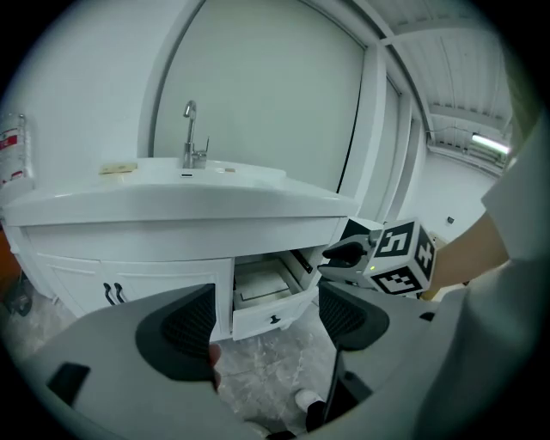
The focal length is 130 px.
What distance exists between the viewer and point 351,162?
3.631 feet

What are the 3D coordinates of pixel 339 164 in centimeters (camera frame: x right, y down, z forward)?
(62.8, -53.1, 109.0)

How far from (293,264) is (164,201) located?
0.498 metres

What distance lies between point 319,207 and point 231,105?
76.8 cm

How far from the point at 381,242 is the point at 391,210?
2.984 meters

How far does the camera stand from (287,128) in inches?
30.05

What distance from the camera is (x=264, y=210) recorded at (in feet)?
0.724

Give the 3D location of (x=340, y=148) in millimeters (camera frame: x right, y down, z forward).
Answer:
(613, -660, 1013)

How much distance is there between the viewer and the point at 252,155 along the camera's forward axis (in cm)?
75.7

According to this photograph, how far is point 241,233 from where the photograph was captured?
0.233 metres

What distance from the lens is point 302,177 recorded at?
982 mm

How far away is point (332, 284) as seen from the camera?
0.262ft

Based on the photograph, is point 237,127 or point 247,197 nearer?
point 247,197

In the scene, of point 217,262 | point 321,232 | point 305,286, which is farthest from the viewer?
point 305,286

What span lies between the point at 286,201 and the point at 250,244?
0.110 m

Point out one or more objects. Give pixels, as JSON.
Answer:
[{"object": "ceiling strip light", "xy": [490, 143]}]

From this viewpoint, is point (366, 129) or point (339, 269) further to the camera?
point (366, 129)

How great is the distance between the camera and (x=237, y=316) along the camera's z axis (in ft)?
0.928
